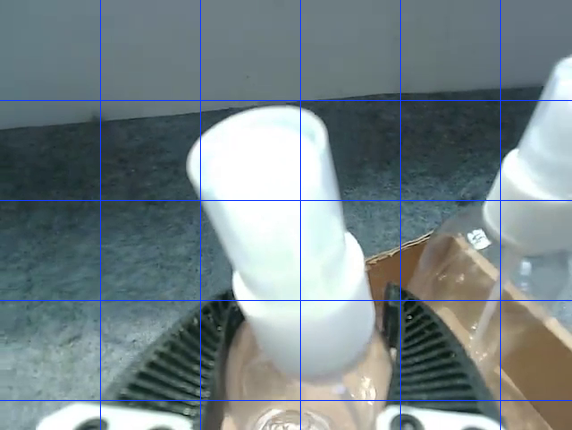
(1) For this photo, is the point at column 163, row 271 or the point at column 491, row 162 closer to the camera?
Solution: The point at column 163, row 271.
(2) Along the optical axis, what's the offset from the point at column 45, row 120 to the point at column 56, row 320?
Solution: -96 mm.
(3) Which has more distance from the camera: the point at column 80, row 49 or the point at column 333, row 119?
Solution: The point at column 333, row 119.
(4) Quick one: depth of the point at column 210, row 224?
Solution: 243 mm.
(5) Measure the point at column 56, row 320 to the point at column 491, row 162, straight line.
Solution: 286 mm.
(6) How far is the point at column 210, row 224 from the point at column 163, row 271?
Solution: 39 mm.
